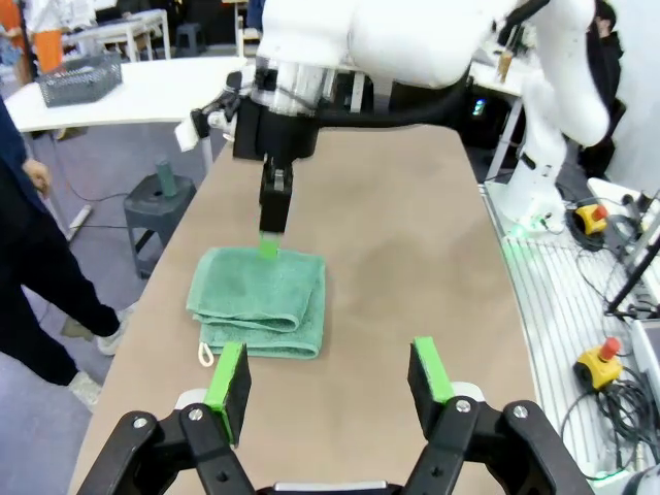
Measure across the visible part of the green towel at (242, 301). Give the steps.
Physical span ≈ 19.5 cm
Edge pixels: (188, 298), (324, 306)
Span in pixels = √((324 − 188)² + (306 − 298)²) = 136 px
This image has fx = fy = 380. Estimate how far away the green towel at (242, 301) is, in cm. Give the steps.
Distance = focal length × physical span ÷ span in pixels = 380 × 19.5 ÷ 136 = 54.5 cm
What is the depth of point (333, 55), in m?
0.33
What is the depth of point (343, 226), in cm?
66.8
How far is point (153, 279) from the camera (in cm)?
55.4
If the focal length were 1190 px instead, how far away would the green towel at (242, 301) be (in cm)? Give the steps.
Distance = focal length × physical span ÷ span in pixels = 1190 × 19.5 ÷ 136 = 170.6 cm
